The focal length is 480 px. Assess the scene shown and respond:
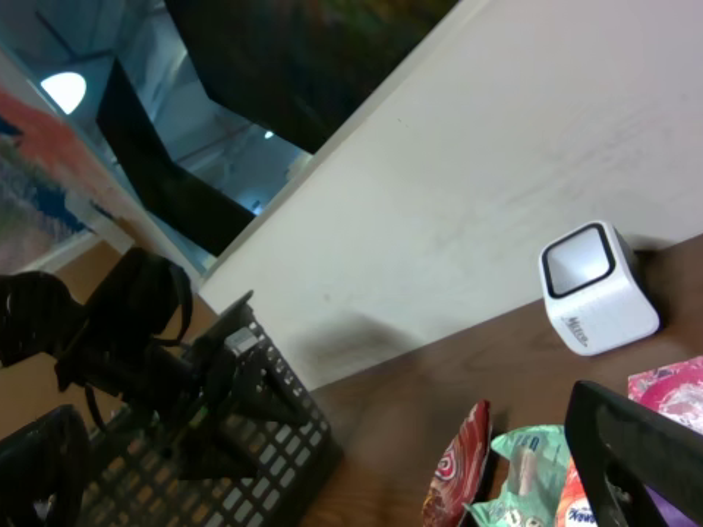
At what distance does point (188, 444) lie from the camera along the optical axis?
1.375ft

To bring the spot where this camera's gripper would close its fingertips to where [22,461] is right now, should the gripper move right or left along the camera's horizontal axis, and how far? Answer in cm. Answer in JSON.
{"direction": "left", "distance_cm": 4.5}

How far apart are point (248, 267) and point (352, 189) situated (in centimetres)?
33.4

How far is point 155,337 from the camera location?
16.52 inches

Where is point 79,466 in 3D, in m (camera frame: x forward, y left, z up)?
(0.089, 0.054, -0.040)

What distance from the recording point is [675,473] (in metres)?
0.070

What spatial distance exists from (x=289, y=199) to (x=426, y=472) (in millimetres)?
479

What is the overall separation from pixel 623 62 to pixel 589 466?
51.6 centimetres

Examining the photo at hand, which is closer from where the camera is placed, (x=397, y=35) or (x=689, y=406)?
(x=689, y=406)

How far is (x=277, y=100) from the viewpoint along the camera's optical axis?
0.879 meters

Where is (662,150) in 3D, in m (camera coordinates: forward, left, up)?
(0.517, -0.322, 0.118)

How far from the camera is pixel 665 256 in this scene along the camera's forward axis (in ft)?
1.823

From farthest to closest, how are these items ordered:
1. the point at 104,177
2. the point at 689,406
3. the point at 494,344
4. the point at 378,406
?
the point at 104,177, the point at 378,406, the point at 494,344, the point at 689,406

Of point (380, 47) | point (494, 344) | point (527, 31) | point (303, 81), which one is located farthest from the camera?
point (303, 81)

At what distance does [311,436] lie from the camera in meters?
0.691

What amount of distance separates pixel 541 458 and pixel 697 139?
1.173 feet

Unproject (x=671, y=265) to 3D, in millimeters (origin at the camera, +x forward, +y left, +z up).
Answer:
(537, -343, -2)

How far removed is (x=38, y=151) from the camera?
0.882 metres

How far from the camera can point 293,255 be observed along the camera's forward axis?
0.875 meters

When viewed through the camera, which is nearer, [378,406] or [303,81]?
[378,406]

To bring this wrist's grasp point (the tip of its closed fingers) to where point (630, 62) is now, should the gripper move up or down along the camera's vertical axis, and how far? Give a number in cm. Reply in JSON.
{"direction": "up", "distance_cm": 23.3}

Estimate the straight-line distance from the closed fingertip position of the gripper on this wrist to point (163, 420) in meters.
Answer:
0.357

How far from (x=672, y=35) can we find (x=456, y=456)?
17.52 inches

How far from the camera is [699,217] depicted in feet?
1.758

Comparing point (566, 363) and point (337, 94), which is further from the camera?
point (337, 94)

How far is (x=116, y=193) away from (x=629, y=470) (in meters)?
1.045

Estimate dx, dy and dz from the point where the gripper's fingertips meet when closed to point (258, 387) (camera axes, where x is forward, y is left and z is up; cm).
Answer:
(30.5, 7.2, -7.1)
